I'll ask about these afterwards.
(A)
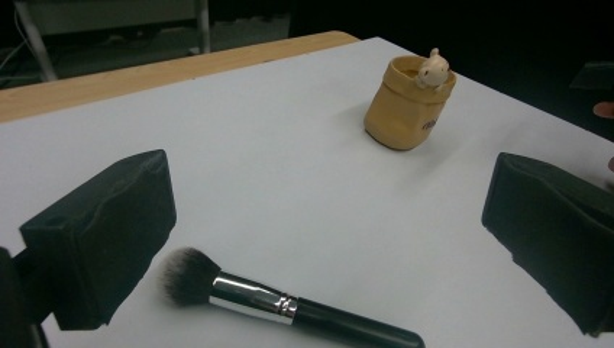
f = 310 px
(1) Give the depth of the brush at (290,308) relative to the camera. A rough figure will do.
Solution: approximately 7 in
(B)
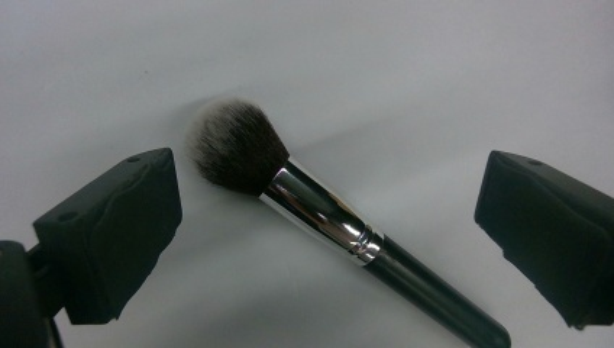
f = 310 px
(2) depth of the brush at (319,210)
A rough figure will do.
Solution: approximately 5 in
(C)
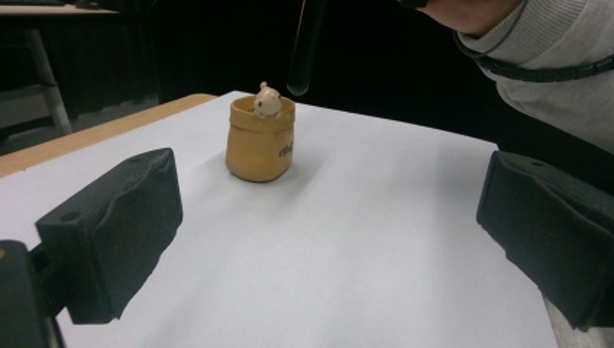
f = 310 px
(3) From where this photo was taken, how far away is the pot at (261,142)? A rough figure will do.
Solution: approximately 13 in
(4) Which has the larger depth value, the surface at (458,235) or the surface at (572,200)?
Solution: the surface at (458,235)
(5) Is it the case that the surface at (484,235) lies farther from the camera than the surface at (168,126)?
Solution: no
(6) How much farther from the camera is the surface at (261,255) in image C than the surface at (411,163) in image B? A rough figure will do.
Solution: 4 in
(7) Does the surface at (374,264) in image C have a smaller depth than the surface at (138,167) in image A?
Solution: no
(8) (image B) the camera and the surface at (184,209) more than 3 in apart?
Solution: yes
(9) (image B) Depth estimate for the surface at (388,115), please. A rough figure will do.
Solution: approximately 6 in
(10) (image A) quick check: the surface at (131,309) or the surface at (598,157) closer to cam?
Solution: the surface at (131,309)
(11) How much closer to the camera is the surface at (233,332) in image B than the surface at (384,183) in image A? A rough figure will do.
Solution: 7 in
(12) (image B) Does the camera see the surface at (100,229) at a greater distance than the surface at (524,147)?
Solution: no
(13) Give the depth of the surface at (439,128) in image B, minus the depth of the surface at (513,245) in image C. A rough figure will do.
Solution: 3 in
